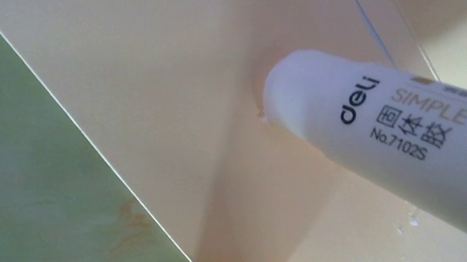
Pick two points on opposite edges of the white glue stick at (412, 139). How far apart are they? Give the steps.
Real size ≈ 2.3 cm
Endpoints: (385, 188), (445, 84)
Size in pixels = sqrt((445 - 385)^2 + (188 - 84)^2) = 120 px
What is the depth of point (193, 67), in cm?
9.0
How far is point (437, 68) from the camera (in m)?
0.13
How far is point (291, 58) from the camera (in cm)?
9.3
